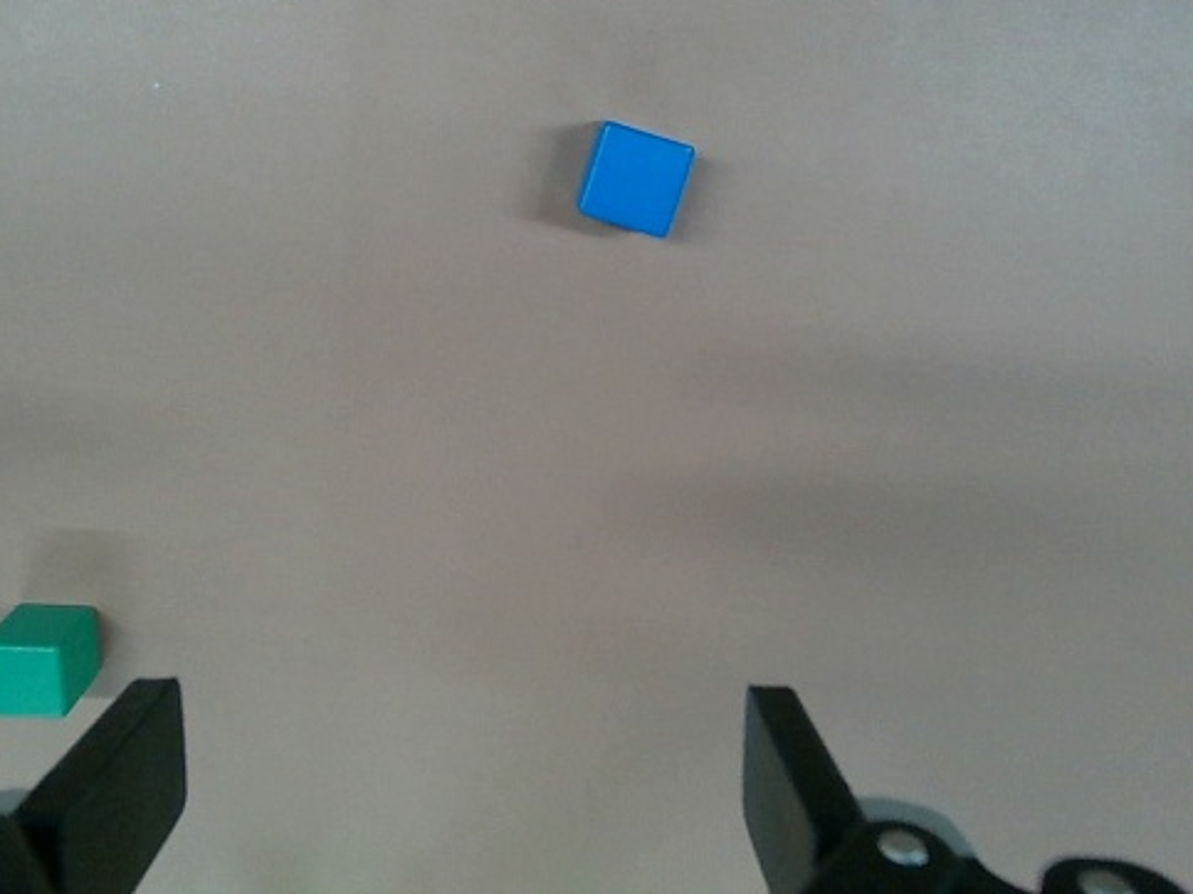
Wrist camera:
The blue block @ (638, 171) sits 19.5 in from the camera.
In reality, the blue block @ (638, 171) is 2.0 in wide.
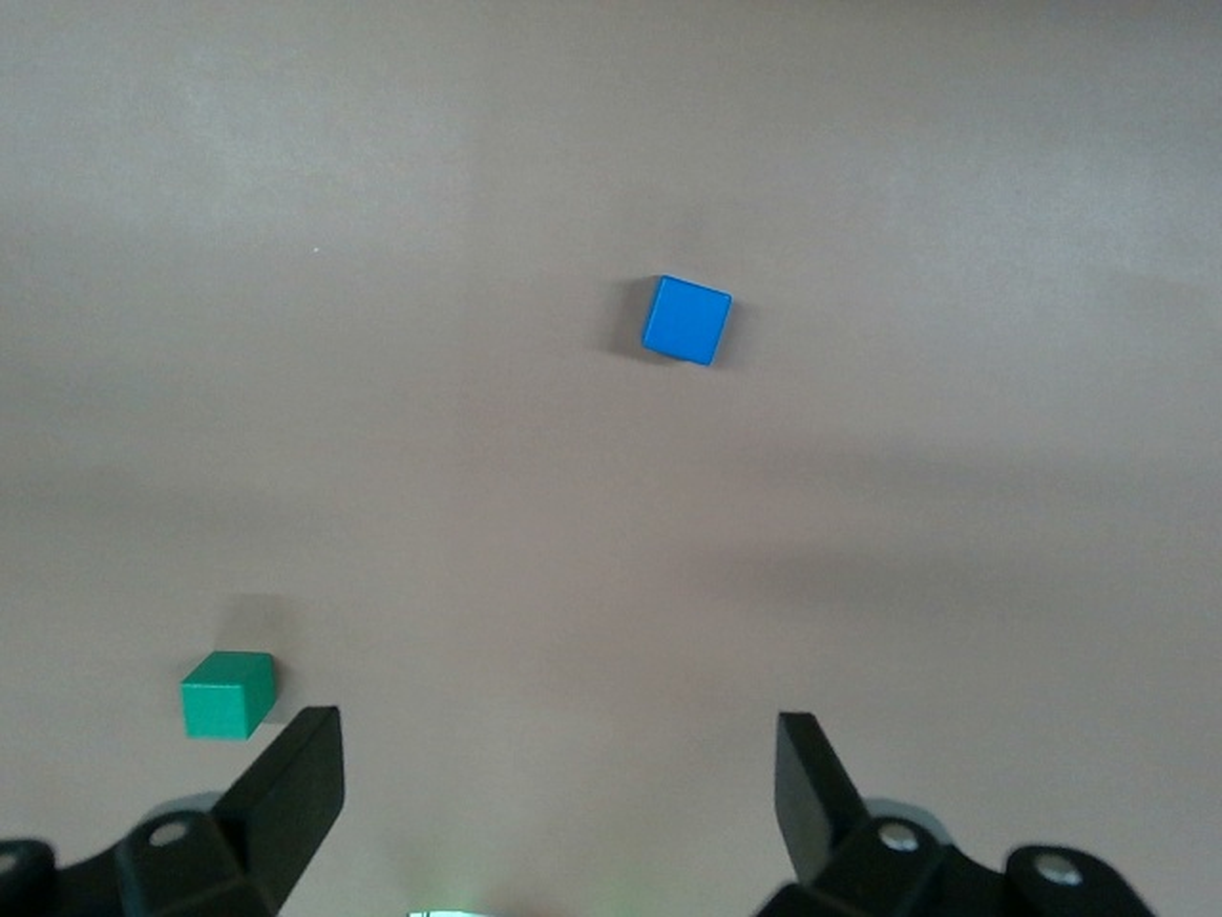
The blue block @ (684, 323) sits 19.6 in from the camera.
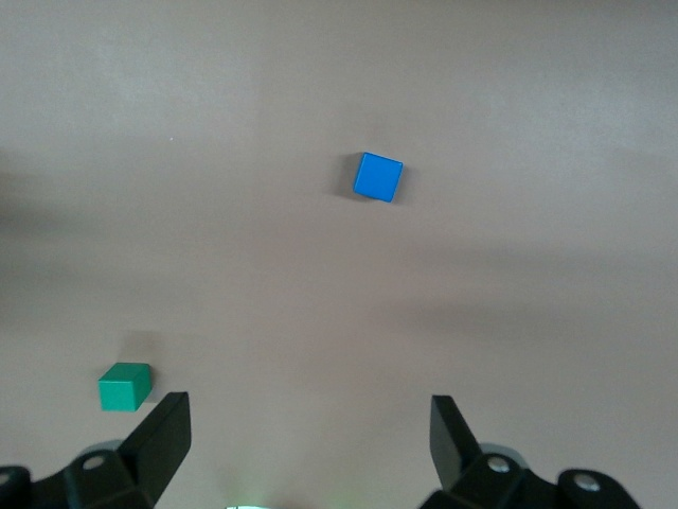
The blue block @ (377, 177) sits 19.5 in from the camera.
